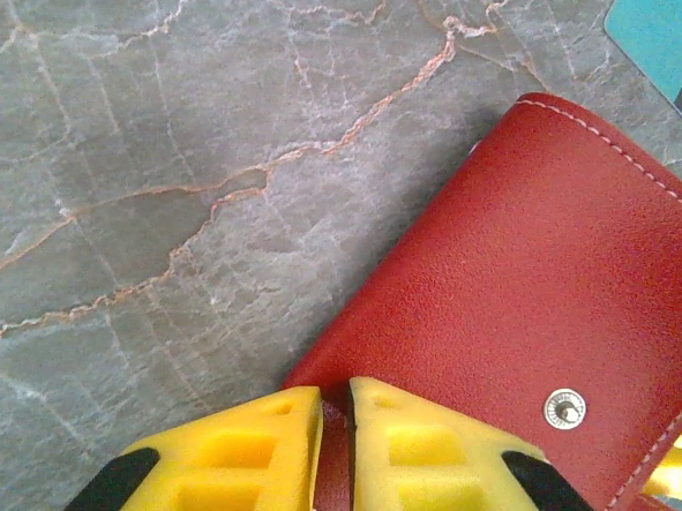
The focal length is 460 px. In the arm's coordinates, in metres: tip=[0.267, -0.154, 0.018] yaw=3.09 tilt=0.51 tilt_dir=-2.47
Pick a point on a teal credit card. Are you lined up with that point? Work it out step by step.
Teal credit card: pixel (660, 13)
Where the gripper would land: (327, 403)
Error right in the image ≈ 0.102 m
Error up in the image ≈ 0.089 m
Image right, in the arm's axes = (cos(yaw), sin(yaw)) = (cos(3.09), sin(3.09)) = (-0.999, 0.052)
Image up, in the arm's axes = (-sin(yaw), cos(yaw)) = (-0.052, -0.999)
Move = error right × image right + error up × image up = 0.102 × (-0.999, 0.052) + 0.089 × (-0.052, -0.999) = (-0.107, -0.084) m
Target = tip + move = (0.267, -0.154) + (-0.107, -0.084) = (0.160, -0.238) m
Length of the move = √((-0.107)² + (-0.084)²) = 0.136 m
Lined up (within 0.02 m)? 0.136 ≥ 0.02, so no
